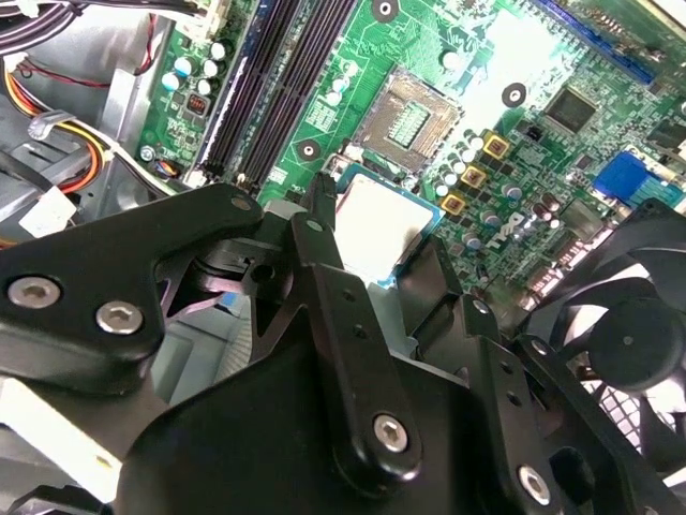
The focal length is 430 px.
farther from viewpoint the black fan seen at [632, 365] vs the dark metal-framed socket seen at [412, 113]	the dark metal-framed socket
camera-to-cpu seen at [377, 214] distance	15 centimetres
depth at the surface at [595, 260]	19 centimetres
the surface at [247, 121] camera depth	21 centimetres
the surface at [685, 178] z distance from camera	20 centimetres
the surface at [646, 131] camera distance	21 centimetres
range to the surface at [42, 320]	6 centimetres
